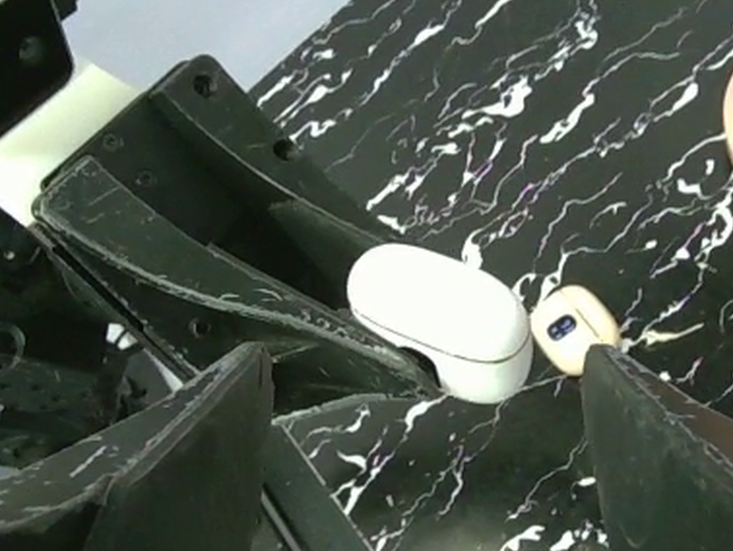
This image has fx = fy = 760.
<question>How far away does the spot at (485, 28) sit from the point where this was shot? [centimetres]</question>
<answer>63.6</answer>
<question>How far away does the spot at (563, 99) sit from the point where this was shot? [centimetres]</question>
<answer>56.2</answer>
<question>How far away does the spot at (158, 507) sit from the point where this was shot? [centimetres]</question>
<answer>9.3</answer>
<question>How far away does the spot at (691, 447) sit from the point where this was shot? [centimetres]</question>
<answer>8.8</answer>
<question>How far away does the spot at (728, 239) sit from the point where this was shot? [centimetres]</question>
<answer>45.4</answer>
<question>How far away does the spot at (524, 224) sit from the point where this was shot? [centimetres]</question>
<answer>52.4</answer>
